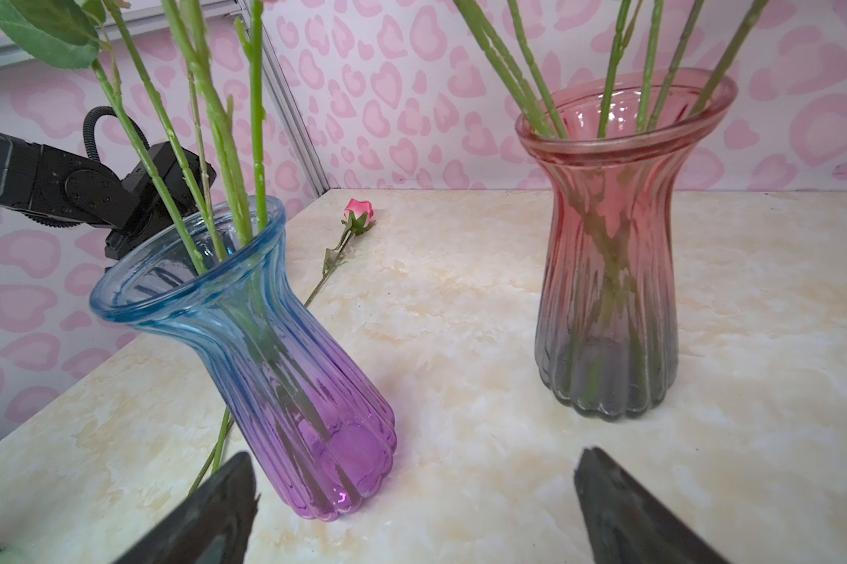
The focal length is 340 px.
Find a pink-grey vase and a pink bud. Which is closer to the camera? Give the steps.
Pink-grey vase: pixel (613, 284), depth ≈ 21.5 cm
Pink bud: pixel (358, 209), depth ≈ 63.7 cm
Comparison: 21.5 < 63.7
Answer: pink-grey vase
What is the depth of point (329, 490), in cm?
24.5
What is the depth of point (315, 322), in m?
0.234
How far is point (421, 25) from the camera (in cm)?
56.8
